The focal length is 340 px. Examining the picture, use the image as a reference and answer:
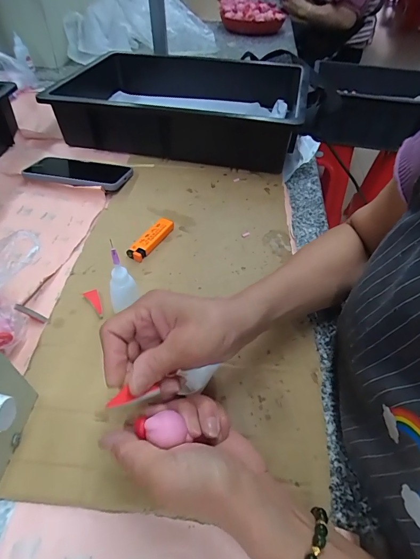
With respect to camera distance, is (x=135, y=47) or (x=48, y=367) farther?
(x=135, y=47)

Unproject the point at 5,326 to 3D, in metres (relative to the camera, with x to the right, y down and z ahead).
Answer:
(-0.207, 0.048, 0.342)

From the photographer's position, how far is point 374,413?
9.34 inches

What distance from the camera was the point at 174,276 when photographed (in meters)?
0.43

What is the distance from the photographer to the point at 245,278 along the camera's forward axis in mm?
433

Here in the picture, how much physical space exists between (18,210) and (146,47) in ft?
3.06

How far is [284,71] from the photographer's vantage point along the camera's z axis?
29.57 inches

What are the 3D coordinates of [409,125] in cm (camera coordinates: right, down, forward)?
(75.5, -58.4, 127.9)

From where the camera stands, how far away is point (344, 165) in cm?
143.3

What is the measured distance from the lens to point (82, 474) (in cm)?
27.4

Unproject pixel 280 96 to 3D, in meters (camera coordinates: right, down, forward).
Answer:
(0.163, -0.426, 0.787)

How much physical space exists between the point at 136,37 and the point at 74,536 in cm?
134.7

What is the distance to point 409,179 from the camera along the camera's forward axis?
284 mm

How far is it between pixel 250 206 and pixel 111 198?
0.718 ft

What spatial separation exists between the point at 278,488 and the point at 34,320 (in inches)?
11.82

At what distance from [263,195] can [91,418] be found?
41.8 cm

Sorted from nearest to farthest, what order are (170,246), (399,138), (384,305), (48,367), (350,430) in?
1. (384,305)
2. (350,430)
3. (48,367)
4. (170,246)
5. (399,138)

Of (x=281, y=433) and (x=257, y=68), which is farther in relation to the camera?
(x=257, y=68)

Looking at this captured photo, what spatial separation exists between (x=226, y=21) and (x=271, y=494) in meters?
1.63

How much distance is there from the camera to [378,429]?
9.12 inches

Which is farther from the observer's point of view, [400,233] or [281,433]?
[281,433]

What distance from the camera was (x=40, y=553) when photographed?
0.25m

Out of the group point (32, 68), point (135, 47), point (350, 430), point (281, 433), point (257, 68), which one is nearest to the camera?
point (350, 430)
